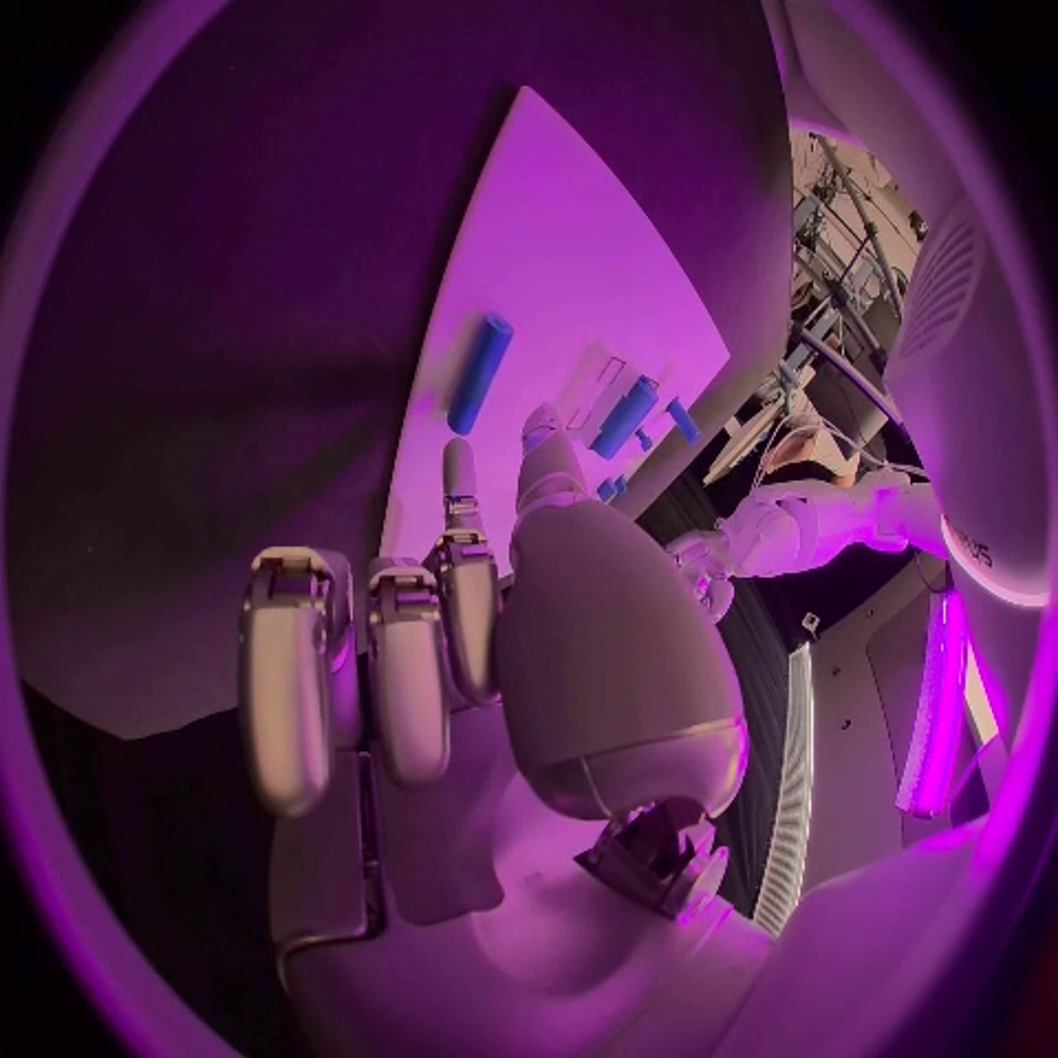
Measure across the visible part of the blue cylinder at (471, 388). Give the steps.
True size ≈ 4.8 cm
Edge pixels: (454, 430), (500, 318)
Apparent size = √((500 - 454)² + (430 - 318)²) = 121 px
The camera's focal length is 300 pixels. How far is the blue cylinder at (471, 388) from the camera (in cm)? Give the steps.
Distance = focal length · true size / apparent size = 300 · 4.8 / 121 = 11.9 cm
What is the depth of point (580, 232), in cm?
10.7
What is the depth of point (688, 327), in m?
0.21
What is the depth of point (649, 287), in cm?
15.3
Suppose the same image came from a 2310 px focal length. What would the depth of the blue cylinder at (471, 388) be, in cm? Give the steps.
Distance = focal length · true size / apparent size = 2310 · 4.8 / 121 = 91.6 cm
